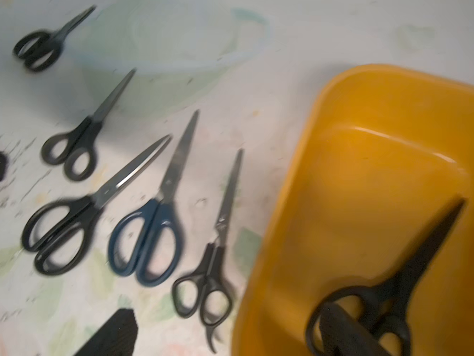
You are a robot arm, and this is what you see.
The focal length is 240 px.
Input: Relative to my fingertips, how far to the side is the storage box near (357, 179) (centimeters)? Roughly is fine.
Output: right by 13
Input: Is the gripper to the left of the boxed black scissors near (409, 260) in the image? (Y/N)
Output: Y
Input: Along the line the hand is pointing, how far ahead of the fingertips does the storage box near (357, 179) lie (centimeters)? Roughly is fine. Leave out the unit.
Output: 14
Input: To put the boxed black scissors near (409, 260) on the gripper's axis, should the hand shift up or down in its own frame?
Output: down
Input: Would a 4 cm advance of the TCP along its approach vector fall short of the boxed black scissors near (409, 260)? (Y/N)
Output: Y
